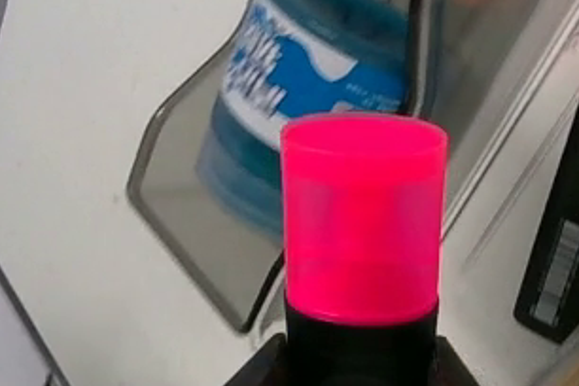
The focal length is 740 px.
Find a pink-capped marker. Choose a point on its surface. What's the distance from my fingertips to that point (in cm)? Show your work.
Where the fingertips would meet: pixel (362, 355), depth ≈ 14.9 cm
Pink-capped marker: pixel (362, 175), depth ≈ 11.1 cm
Ahead = object depth − fingertip depth = 11.1 − 14.9 = -3.8 cm
Right of the fingertips ≈ 0.2 cm
Down from the fingertips ≈ -3.1 cm
Total distance = √(ahead² + right² + down²) = √((-3.8)² + 0.2² + (-3.1)²) = 4.9 cm
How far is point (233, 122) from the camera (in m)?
0.229
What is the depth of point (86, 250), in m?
0.425
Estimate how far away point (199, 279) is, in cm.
25.6
